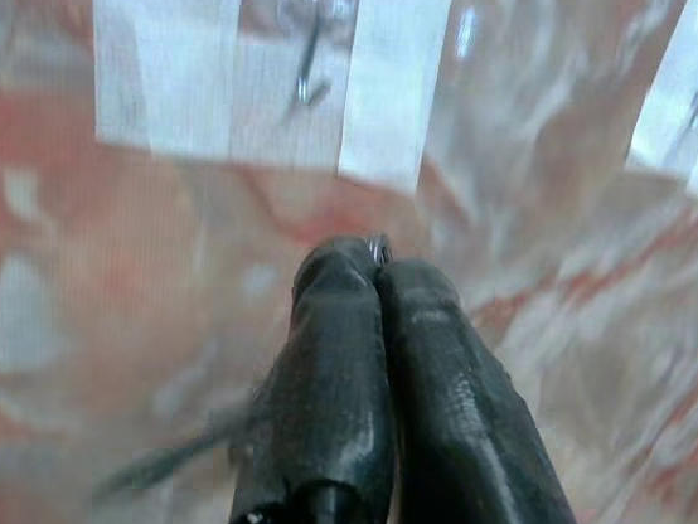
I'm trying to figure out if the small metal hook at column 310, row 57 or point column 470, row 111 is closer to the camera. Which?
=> The small metal hook at column 310, row 57.
